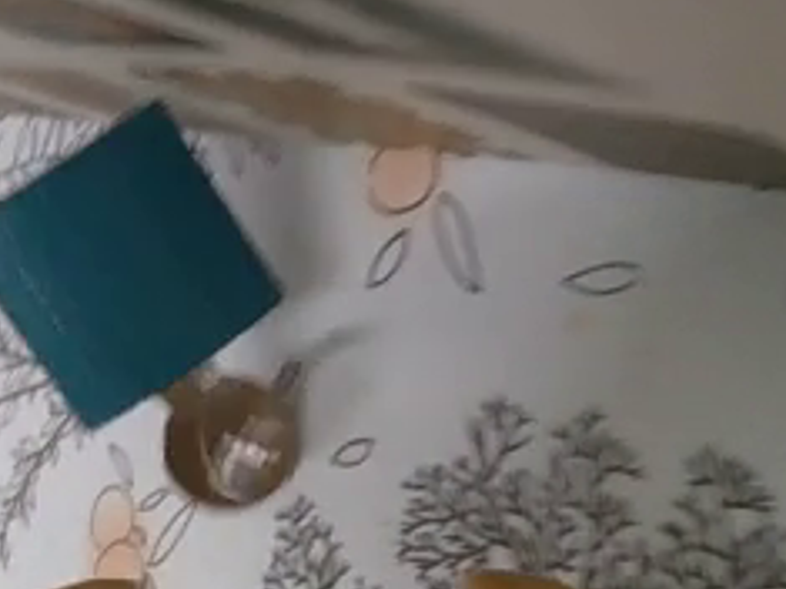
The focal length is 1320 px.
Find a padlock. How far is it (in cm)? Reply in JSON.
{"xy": [115, 262], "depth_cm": 12.9}
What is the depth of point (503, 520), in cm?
11.6
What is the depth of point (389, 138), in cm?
12.9
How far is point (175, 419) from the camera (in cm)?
15.4
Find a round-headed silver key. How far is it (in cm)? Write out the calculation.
Location: (232, 433)
Opposite edges: (232, 376), (232, 507)
Apparent span = 507 − 376 = 131 px
True span ≈ 1.4 cm
Distance from the camera = focal length × true span / apparent span = 1320 × 1.4 / 131 = 14.1 cm
